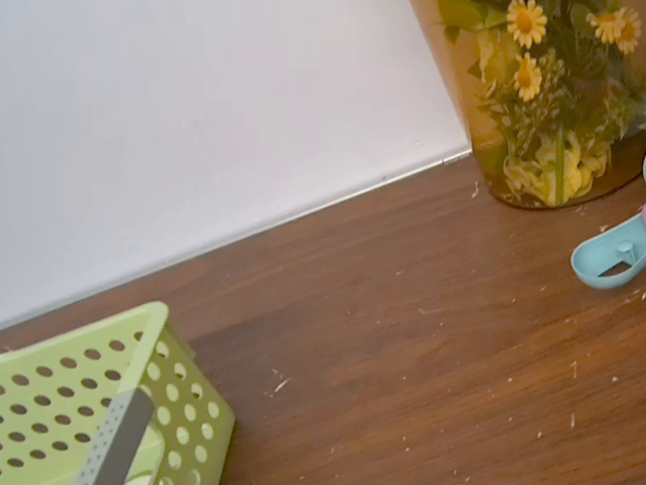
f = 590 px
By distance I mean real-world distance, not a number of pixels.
### Based on this photo, what's the distance between the spot at pixel (120, 92) and the spot at pixel (6, 291)? Answer in a sentence.
I get 9.0 in.

### Between the spot at pixel (497, 454) and the spot at pixel (120, 92), which is further from where the shot was taken? Answer in a sentence.
The spot at pixel (120, 92) sits farther back.

### camera to the spot at pixel (352, 133) distance pls
Tell me briefly.
Close to 21.2 in.

### Work out how far the spot at pixel (327, 191) is from the camera's viewpoint. Tell me briefly.
About 22.4 in from the camera.

### Find the real distance, not the image one, between the spot at pixel (337, 228) and the spot at pixel (327, 191). Tell me briefly.
About 2.0 in apart.

### At what distance from the camera does the spot at pixel (337, 228) appear? Tell me briefly.
Maybe 20.9 in.

### I'm trying to tell which is farther from the camera, the spot at pixel (6, 291) or the spot at pixel (502, 51). Answer in a sentence.
The spot at pixel (6, 291) sits farther back.

